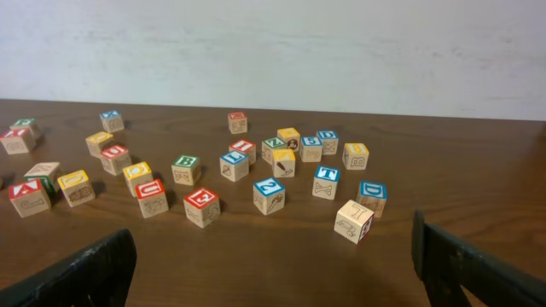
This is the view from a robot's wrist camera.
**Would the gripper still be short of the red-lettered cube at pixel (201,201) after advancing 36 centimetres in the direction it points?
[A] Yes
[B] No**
B

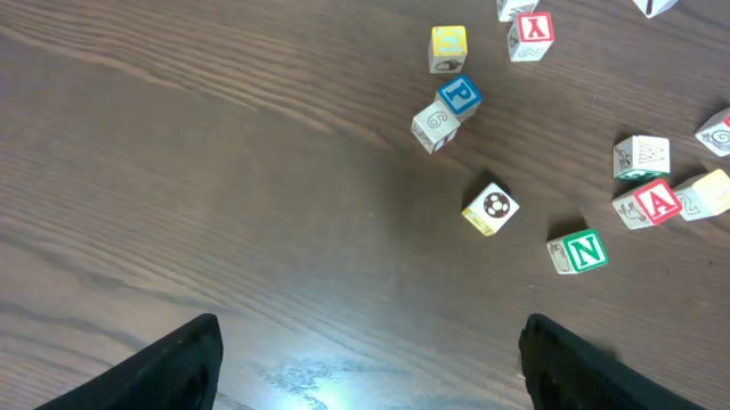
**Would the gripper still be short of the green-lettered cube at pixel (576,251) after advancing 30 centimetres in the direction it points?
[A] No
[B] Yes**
A

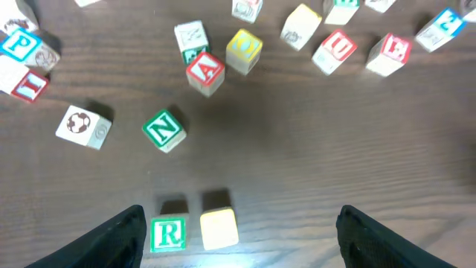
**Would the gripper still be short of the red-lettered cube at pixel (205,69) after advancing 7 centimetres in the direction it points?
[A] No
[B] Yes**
B

